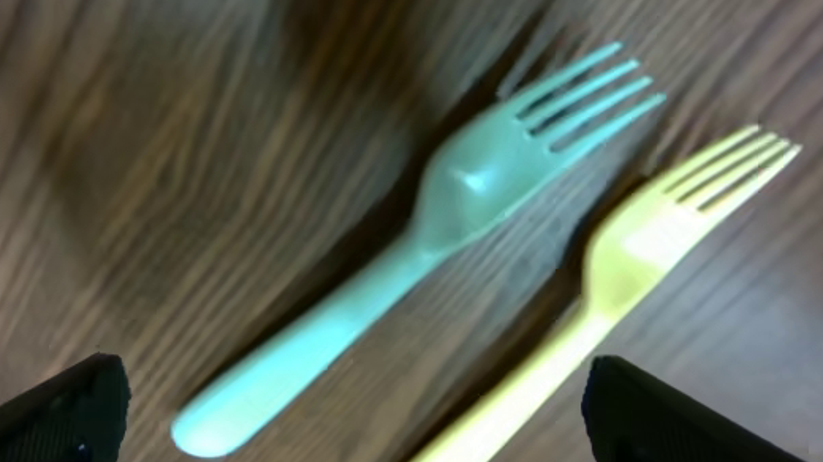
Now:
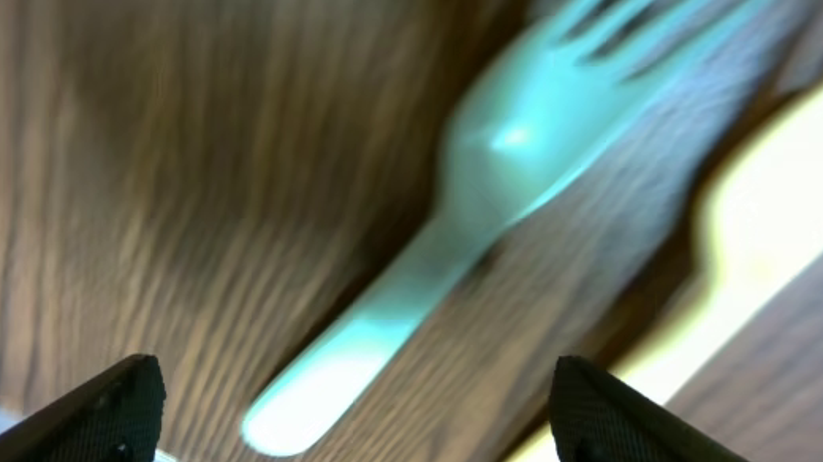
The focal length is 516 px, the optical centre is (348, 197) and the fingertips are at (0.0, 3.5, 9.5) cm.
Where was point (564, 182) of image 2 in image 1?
[497, 221]
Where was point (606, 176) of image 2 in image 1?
[519, 221]
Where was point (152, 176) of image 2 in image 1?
[156, 174]
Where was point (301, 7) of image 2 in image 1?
[329, 59]
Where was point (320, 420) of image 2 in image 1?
[253, 419]
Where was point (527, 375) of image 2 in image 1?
[437, 384]
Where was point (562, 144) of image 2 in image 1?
[505, 190]
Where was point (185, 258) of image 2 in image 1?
[162, 254]
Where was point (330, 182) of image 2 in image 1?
[314, 199]
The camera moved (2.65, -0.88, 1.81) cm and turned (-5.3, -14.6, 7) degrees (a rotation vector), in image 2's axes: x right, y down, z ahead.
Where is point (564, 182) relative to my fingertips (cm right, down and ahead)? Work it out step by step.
Match in image 1: (497, 221)
Lens distortion: small
Corrected for the turn = (497, 221) rotated by (5.3, 14.6, -7) degrees = (654, 144)
Disparity in x = 654 - 564 = 90 px
Pixels from centre = 654 - 348 = 306 px
Depth = (focal length · move right - pixels from centre · move ahead) / disparity = (516 · 2.65 - 306 · 1.81) / 90 = (1367.4 - 553.86) / 90 = 813.54 / 90 = 9.0 cm
Right of the camera = (x - centre x) · depth / focal length = (564 - 348) · 9.0 / 516 = 3.8 cm
Down from the camera = (y - centre y) · depth / focal length = (182 - 197) · 9.0 / 516 = -0.3 cm
Offset = (right, down, depth) - fingertips = (3.8, -0.3, 9.0) - (0.0, 3.5, 9.5) = (3.8, -3.8, -0.5) cm
Is that point where the fingertips would close? no
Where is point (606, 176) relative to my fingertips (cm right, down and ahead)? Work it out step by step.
Match in image 1: (519, 221)
Lens distortion: small
Corrected for the turn = (519, 221) rotated by (5.3, 14.6, -7) degrees = (681, 140)
Disparity in x = 681 - 606 = 75 px
Pixels from centre = 681 - 348 = 333 px
Depth = (focal length · move right - pixels from centre · move ahead) / disparity = (516 · 2.65 - 333 · 1.81) / 75 = (1367.4 - 602.73) / 75 = 764.67 / 75 = 10.2 cm
Right of the camera = (x - centre x) · depth / focal length = (606 - 348) · 10.2 / 516 = 5.1 cm
Down from the camera = (y - centre y) · depth / focal length = (176 - 197) · 10.2 / 516 = -0.4 cm
Offset = (right, down, depth) - fingertips = (5.1, -0.4, 10.2) - (0.0, 3.5, 9.5) = (5.1, -3.9, 0.7) cm
Is that point where the fingertips would close? no
